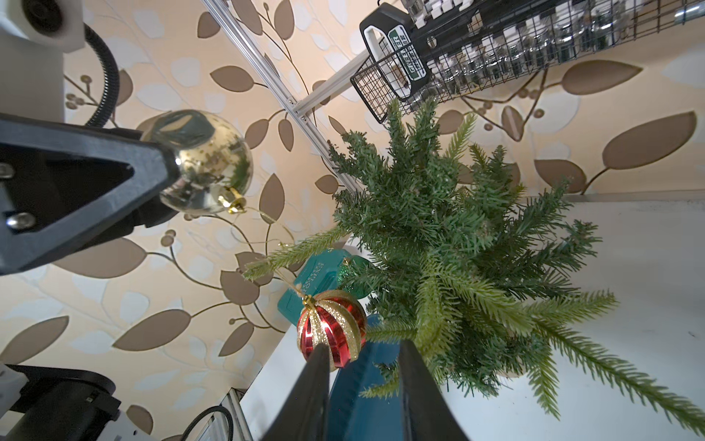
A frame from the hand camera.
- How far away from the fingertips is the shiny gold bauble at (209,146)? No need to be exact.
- ~12 cm.
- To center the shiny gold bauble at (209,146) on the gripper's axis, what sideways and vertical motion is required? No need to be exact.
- 8 cm left; 6 cm up.
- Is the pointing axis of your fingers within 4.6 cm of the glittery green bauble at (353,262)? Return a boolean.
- False
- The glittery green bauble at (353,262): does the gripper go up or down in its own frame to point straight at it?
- Down.
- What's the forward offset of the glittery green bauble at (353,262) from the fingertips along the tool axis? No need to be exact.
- ~19 cm.
